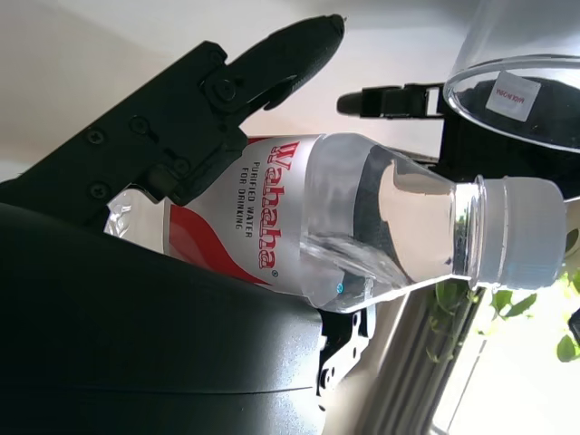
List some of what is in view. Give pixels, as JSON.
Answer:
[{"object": "white cap", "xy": [522, 246]}]

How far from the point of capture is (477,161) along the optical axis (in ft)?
0.734

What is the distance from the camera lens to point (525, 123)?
13.2 centimetres

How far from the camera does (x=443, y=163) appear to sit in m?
0.243
